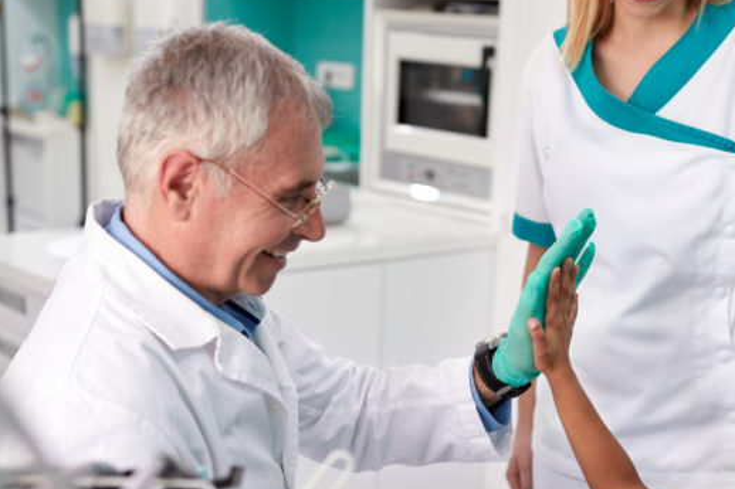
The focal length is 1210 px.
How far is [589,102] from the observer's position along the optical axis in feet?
5.75

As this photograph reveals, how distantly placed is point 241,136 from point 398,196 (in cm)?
194

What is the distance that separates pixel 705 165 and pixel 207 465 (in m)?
0.81

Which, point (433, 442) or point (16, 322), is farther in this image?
point (16, 322)

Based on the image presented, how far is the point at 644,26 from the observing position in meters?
1.74

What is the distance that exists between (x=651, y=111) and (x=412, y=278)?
1.15 m

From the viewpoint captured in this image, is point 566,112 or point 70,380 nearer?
point 70,380

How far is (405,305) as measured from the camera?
2.80 meters

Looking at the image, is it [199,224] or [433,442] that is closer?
[199,224]

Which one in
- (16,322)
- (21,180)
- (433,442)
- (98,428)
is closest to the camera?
(98,428)

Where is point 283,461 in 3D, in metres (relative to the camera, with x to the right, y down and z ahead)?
(-0.10, 0.26, 1.45)

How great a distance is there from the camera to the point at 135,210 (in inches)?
53.7

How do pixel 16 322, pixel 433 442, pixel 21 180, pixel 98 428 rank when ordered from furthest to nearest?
pixel 21 180 > pixel 16 322 > pixel 433 442 > pixel 98 428

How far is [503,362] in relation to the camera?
1547 mm

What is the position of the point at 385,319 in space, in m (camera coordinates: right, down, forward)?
(0.04, 0.17, 2.77)

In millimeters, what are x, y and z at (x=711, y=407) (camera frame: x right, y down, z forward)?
(493, 233, 1711)

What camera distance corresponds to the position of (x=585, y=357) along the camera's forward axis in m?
1.79

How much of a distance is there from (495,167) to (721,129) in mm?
1218

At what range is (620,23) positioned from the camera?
5.77ft

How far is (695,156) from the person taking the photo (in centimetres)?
166

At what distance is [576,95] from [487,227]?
1182 mm

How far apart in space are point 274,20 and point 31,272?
1.67 metres

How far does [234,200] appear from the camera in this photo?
1.33m
